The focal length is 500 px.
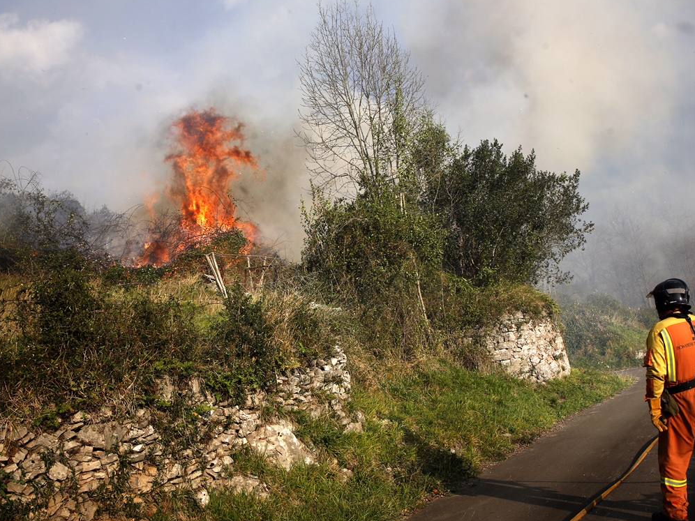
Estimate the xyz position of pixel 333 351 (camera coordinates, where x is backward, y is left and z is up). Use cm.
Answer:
(-896, 24, -161)

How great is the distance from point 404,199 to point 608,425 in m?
9.20

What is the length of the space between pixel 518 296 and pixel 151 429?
42.1 ft

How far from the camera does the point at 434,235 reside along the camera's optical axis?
15.0m

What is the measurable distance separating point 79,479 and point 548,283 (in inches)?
792

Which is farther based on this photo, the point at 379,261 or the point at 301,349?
the point at 379,261

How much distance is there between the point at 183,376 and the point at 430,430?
463 cm

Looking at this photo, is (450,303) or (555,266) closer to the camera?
(450,303)

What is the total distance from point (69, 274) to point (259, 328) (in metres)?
2.61

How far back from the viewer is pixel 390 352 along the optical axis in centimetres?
1233

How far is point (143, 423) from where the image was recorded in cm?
594

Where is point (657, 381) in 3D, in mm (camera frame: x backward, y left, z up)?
(-4743, -3048, -1193)

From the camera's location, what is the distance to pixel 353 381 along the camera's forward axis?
9.98m

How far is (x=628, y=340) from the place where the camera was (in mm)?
31253

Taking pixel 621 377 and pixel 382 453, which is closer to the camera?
pixel 382 453

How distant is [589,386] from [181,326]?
1392 centimetres

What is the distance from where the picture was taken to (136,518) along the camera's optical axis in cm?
549

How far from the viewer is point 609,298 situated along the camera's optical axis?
42.4 metres

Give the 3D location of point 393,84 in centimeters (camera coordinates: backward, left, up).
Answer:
(-1729, -163, 613)

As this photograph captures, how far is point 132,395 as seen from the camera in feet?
19.6

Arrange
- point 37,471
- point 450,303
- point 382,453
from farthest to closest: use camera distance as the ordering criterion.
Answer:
point 450,303
point 382,453
point 37,471

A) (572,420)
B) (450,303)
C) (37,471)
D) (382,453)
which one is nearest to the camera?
(37,471)

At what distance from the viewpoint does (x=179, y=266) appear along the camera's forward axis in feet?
39.1
